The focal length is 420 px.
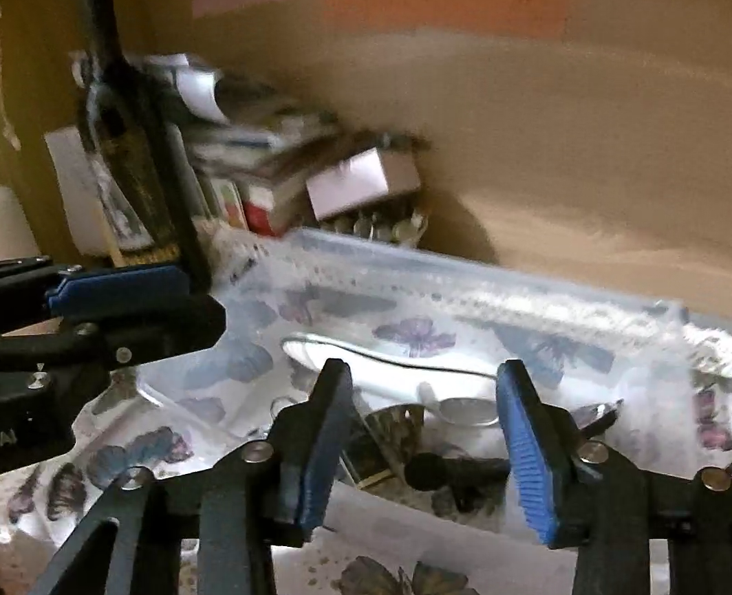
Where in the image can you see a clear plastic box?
[488, 281]

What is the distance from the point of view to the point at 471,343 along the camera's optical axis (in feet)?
0.974

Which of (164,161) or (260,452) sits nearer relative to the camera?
(260,452)

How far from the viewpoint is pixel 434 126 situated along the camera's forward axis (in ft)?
1.115

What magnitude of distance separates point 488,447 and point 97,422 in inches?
10.64

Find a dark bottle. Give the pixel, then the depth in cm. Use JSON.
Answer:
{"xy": [131, 144], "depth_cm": 27.4}

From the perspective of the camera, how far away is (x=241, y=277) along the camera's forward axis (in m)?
0.364

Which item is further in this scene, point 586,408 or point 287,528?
point 586,408

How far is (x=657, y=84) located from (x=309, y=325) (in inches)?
12.75

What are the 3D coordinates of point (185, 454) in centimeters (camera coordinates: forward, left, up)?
(24.1, 11.7, -10.0)

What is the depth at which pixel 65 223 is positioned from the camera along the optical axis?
0.385 metres

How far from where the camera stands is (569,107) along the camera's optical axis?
273 mm

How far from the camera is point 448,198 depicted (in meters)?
0.374

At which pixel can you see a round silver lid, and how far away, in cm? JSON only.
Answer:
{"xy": [468, 412], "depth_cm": 22.7}

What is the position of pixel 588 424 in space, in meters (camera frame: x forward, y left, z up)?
(0.227, -0.134, -0.081)

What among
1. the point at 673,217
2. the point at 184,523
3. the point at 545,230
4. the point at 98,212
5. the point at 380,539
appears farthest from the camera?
the point at 98,212

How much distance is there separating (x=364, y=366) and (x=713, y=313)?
1.061 ft

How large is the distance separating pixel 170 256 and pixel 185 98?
0.428 feet

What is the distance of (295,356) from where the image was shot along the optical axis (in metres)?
0.278

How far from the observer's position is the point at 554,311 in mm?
301
